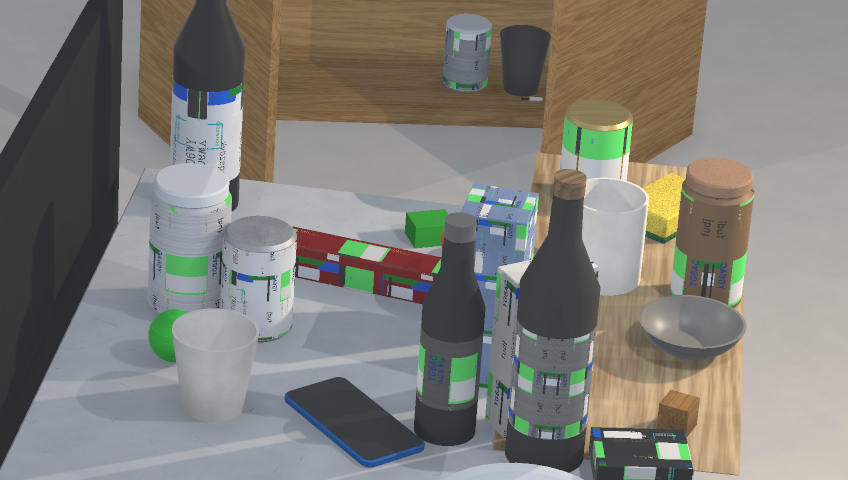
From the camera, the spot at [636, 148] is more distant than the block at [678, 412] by 2.0 m.
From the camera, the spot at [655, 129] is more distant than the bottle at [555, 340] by 2.1 m.
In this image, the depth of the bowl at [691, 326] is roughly 3.4 m.
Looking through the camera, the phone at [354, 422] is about 3.2 m away.
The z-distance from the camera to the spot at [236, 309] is 3.4 m.
